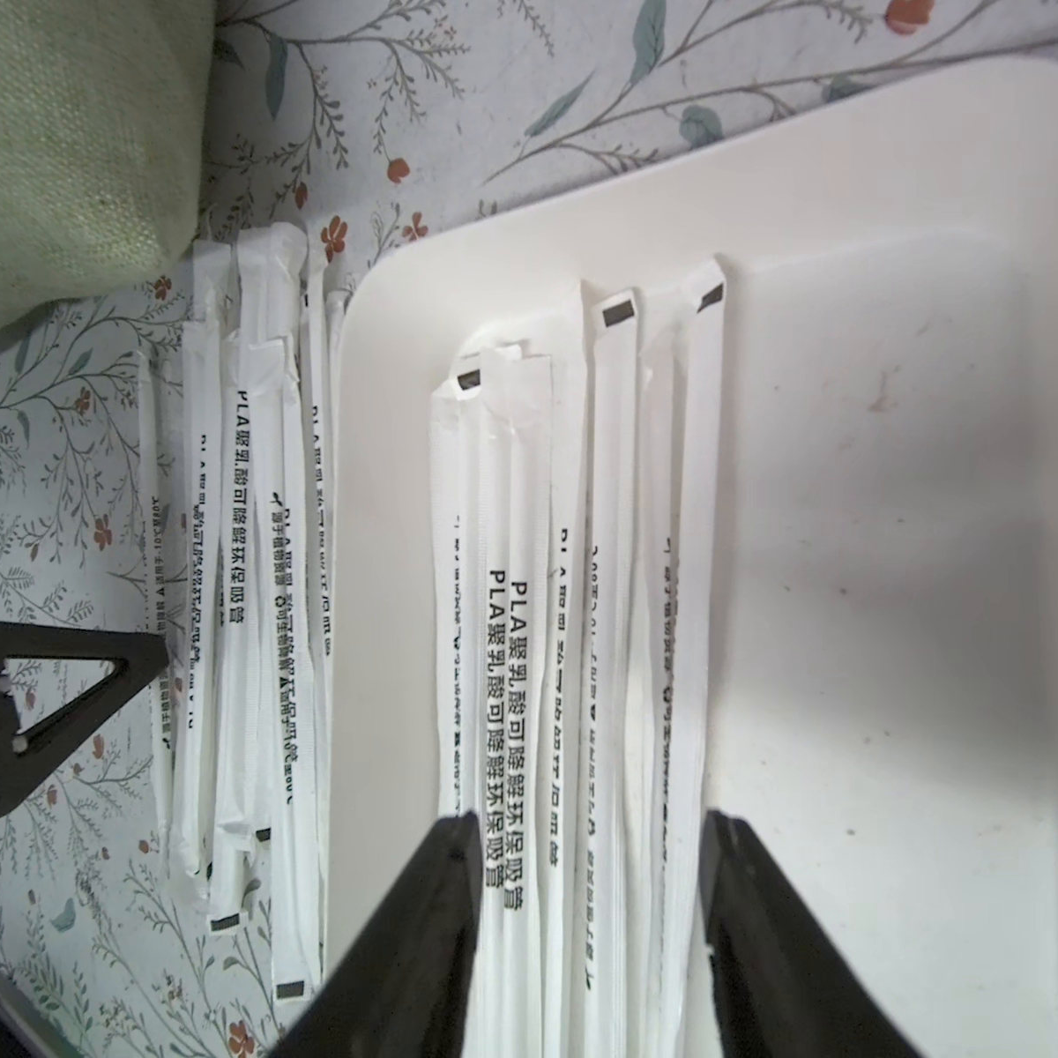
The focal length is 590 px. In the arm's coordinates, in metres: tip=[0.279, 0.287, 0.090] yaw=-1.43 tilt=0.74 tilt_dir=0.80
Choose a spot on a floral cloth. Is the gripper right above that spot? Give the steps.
Floral cloth: at (398, 119)
Going straight down, the gripper lands at: (723, 748)
Gap right in the picture: about -0.125 m
Gap up in the picture: about 0.209 m
Picture right, in the arm's axes = (cos(yaw), sin(yaw)) = (cos(-1.43), sin(-1.43)) = (0.140, -0.990)
Picture up, in the arm's axes = (-sin(yaw), cos(yaw)) = (0.990, 0.140)
Move = gap right * picture right + gap up * picture up = -0.125 * (0.140, -0.990) + 0.209 * (0.990, 0.140) = (0.189, 0.153) m
Goal = tip + move = (0.279, 0.287) + (0.189, 0.153) = (0.468, 0.440) m
Length of the move = sqrt(0.189^2 + 0.153^2) = 0.243 m
Lined up (within 0.02 m)? 0.243 >= 0.02, so no
